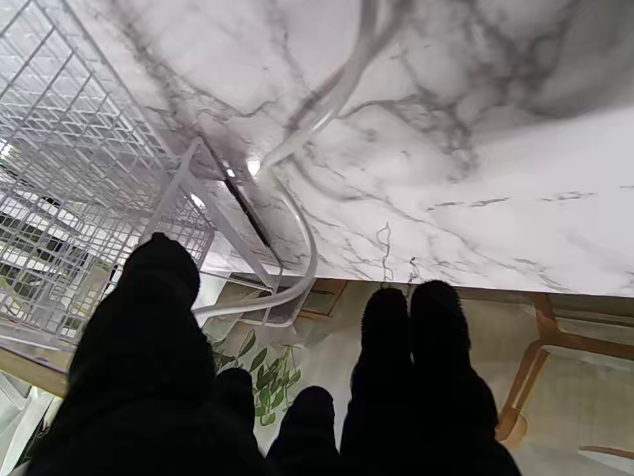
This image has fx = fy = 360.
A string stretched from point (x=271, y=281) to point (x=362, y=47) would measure 337 mm.
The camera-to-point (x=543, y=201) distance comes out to 217 mm.
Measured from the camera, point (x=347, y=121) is 204 mm away.
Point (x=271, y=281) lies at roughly 458 mm from the camera.
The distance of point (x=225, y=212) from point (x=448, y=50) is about 256 mm.
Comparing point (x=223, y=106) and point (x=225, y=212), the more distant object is point (x=225, y=212).
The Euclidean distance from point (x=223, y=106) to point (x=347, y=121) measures 77 mm.
